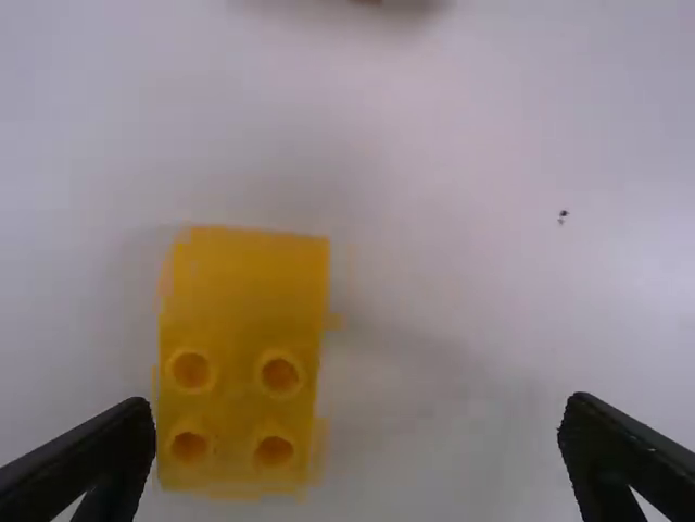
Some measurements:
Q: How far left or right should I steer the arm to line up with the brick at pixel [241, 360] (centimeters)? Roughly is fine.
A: 2 left
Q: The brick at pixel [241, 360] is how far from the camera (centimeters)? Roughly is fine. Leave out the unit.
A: 8
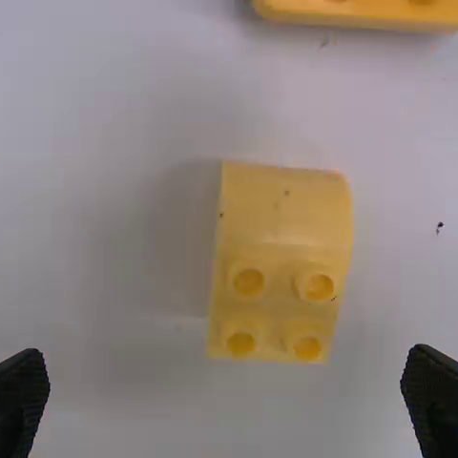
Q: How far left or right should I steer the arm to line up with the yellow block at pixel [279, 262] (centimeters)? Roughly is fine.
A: 1 right
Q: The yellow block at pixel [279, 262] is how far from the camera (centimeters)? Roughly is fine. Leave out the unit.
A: 8
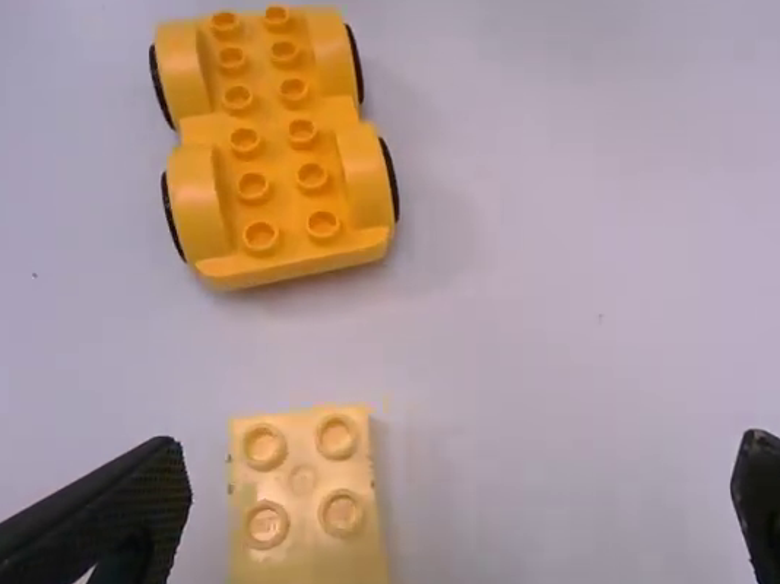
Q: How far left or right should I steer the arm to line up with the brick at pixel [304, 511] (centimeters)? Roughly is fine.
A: 3 left
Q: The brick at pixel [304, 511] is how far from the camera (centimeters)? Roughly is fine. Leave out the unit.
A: 12
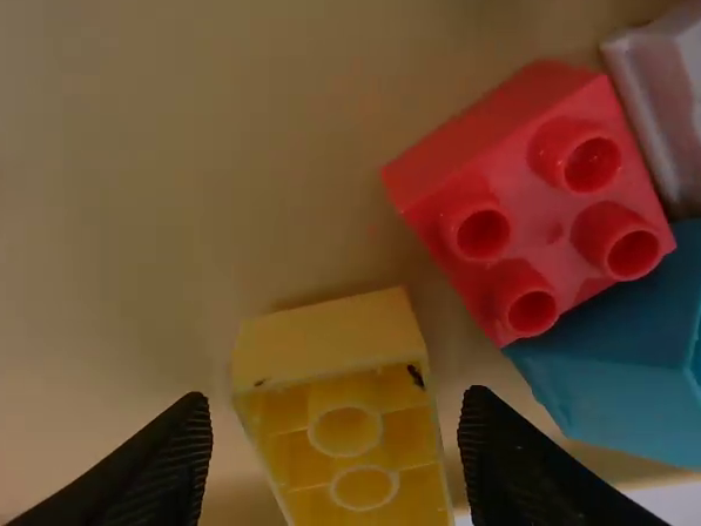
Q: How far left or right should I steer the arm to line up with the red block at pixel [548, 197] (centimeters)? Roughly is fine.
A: 3 right
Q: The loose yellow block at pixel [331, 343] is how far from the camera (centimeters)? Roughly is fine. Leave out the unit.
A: 8
